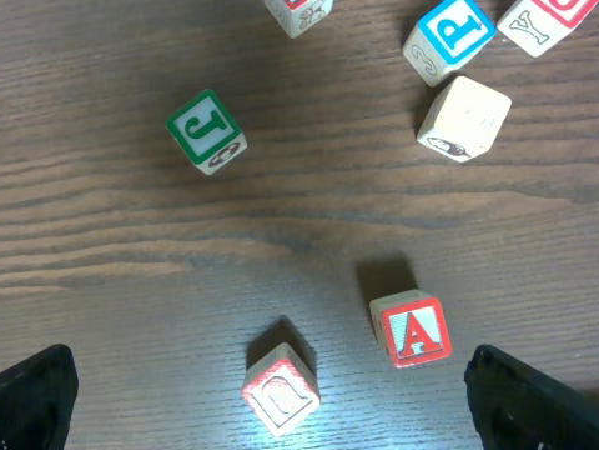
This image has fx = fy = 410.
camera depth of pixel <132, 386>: 22.7 centimetres
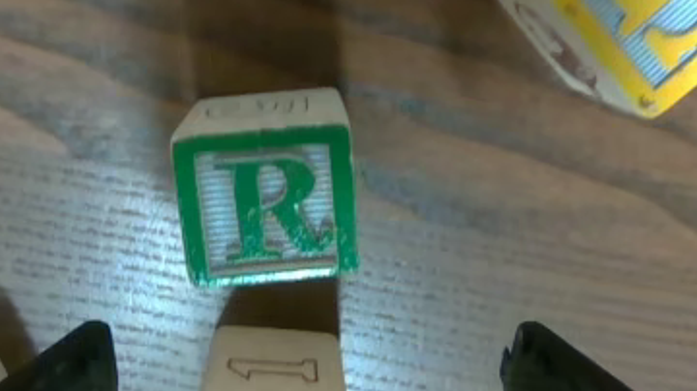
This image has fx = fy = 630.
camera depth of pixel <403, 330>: 15.2 centimetres
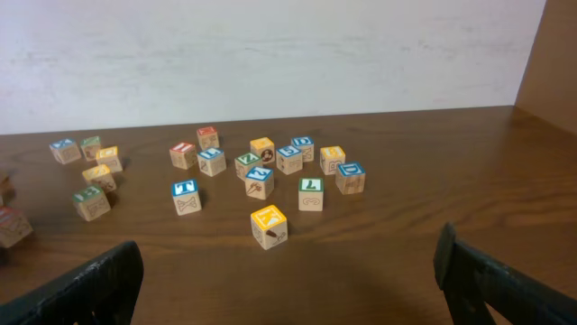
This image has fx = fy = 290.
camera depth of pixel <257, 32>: 53.6 centimetres
